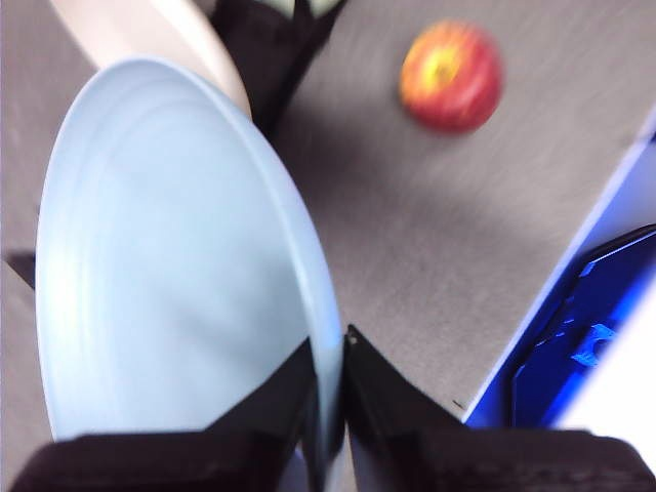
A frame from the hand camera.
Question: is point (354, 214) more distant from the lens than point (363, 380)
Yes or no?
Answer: yes

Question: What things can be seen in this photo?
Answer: A pale blue plate, a cream-coloured plate-like item, a red and yellow apple, a black object, a bright blue and white object, and dark gripper jaws are in view.

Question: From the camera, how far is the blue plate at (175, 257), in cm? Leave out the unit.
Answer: 20.3

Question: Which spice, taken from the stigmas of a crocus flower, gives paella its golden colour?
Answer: Saffron

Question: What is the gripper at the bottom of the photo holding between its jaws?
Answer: The gripper is holding the edge of a pale blue plate.

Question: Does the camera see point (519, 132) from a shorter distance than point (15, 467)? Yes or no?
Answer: yes

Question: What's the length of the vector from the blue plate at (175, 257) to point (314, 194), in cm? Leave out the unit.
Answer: 21.0

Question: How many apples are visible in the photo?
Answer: There is one apple visible.

